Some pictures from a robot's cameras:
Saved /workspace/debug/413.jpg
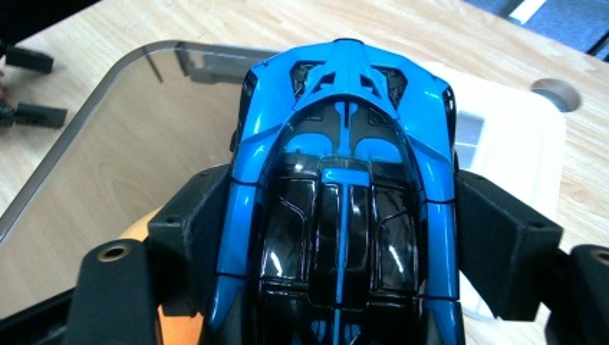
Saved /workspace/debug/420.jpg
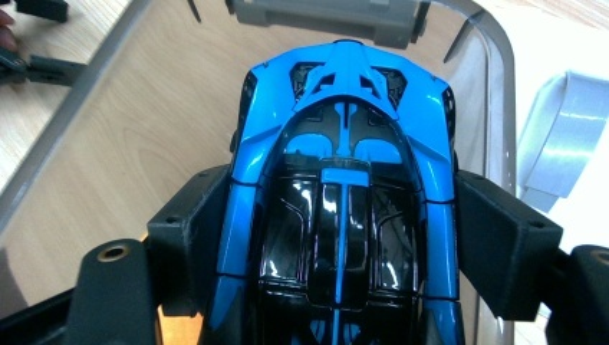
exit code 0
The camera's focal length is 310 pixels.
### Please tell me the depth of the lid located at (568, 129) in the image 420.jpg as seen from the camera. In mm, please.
About 193 mm.

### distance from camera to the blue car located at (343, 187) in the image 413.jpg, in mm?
About 82 mm.

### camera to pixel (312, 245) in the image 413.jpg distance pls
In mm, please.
About 79 mm.

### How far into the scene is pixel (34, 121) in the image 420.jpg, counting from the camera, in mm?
About 281 mm.

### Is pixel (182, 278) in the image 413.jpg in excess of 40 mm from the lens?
Yes.

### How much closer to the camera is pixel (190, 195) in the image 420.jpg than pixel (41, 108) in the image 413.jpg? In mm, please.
235 mm.

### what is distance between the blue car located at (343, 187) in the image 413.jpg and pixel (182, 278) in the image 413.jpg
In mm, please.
About 43 mm.

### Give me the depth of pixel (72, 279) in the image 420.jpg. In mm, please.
About 224 mm.

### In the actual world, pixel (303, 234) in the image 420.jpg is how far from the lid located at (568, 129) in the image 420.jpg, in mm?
About 203 mm.

